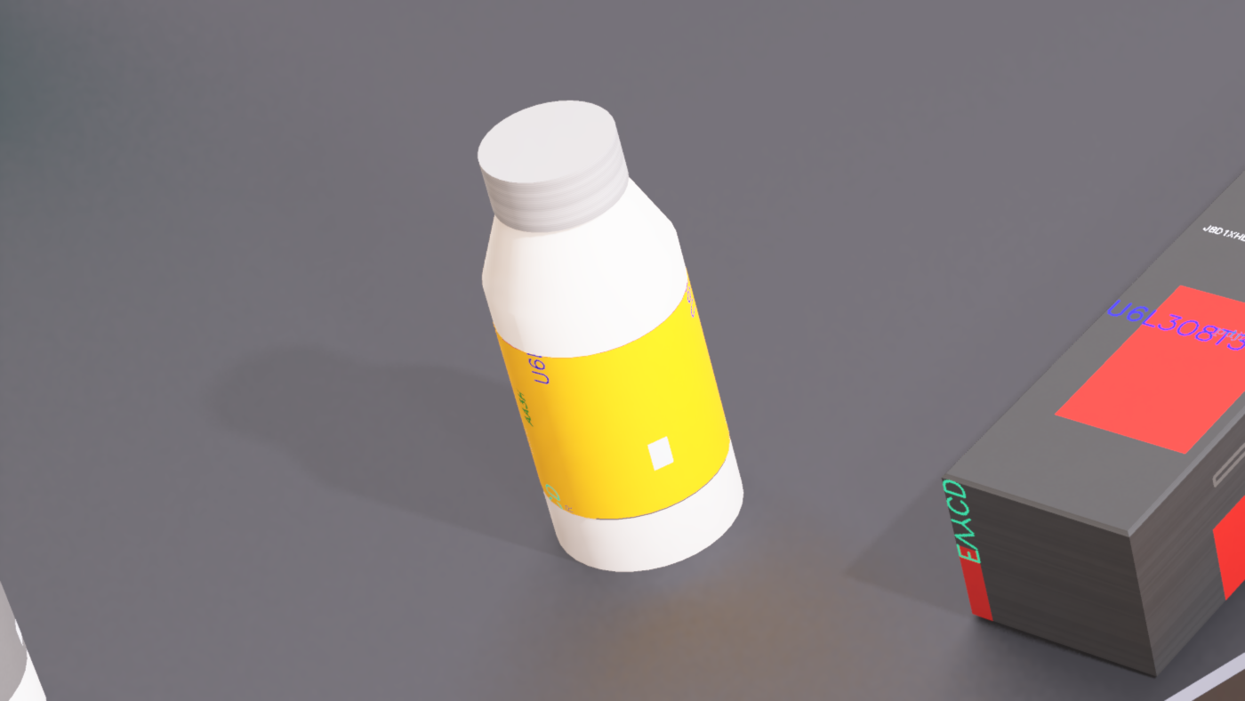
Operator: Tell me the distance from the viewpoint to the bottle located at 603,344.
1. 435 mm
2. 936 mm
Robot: 2.
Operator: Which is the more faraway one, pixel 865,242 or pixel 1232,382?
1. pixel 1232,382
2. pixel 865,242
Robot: 2.
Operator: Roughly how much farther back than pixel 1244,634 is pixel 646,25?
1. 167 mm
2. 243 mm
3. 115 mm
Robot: 2.
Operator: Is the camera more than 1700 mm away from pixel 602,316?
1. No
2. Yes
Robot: 1.
